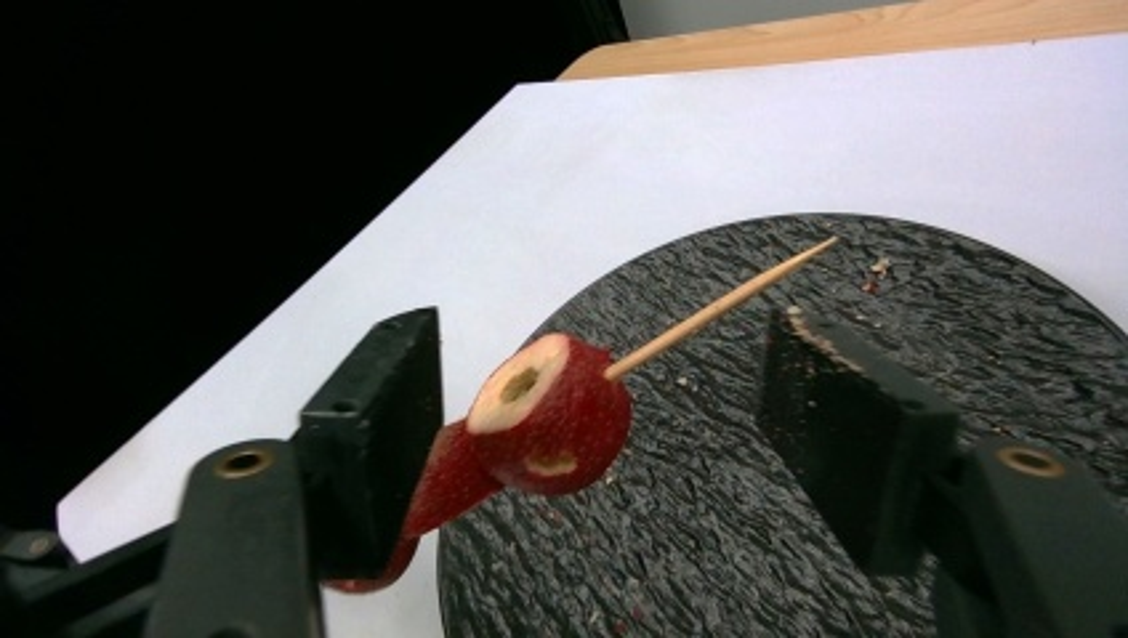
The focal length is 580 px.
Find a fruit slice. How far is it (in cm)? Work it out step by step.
Location: (549, 410)
Edges: (476, 452), (620, 384)
Apparent size = sqrt((620 - 476)**2 + (452 - 384)**2) = 159 px
Actual size ~ 3.0 cm
Depth = focal length * actual size / apparent size = 580 * 3.0 / 159 = 10.9 cm
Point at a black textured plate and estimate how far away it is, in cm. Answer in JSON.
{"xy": [690, 551], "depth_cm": 17.4}
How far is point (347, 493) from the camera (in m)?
0.07
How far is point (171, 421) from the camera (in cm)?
42.6
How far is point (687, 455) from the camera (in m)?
0.20
